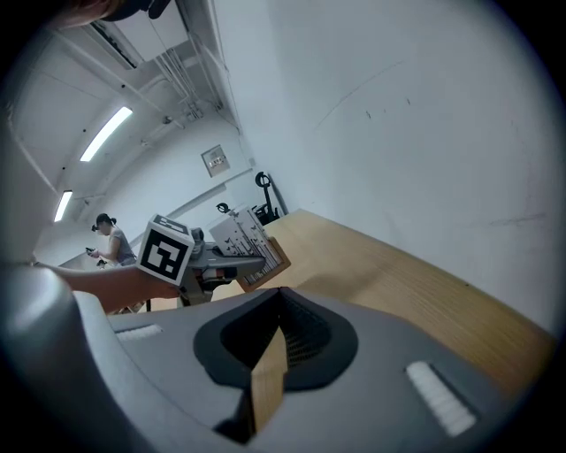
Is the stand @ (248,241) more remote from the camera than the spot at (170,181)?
no
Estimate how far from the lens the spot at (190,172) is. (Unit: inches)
90.0 inches
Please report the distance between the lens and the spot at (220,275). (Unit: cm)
17.2 centimetres
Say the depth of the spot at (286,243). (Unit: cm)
47.9 centimetres
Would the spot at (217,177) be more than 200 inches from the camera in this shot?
no
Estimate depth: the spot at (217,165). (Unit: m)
2.354 metres
